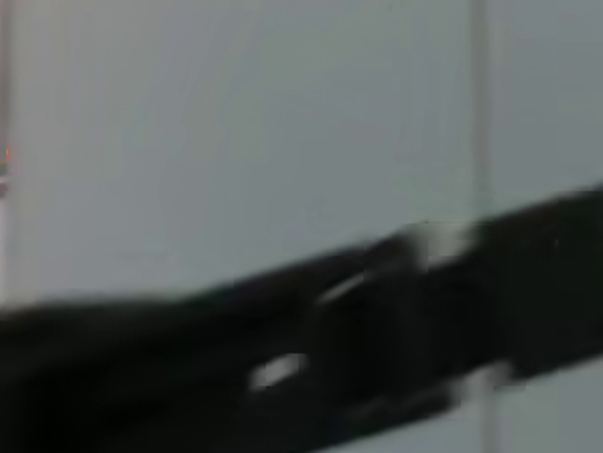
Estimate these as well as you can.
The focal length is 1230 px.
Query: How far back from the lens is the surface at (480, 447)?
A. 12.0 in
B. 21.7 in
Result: B
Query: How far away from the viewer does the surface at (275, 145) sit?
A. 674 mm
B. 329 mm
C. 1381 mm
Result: A
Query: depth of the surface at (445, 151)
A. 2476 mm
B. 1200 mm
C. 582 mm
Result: C
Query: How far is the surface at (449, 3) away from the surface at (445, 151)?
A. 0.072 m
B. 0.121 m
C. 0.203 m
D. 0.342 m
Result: A
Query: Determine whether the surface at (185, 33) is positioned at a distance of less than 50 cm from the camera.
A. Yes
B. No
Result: B
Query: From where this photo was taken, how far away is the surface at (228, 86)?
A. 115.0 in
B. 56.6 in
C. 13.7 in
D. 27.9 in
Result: D
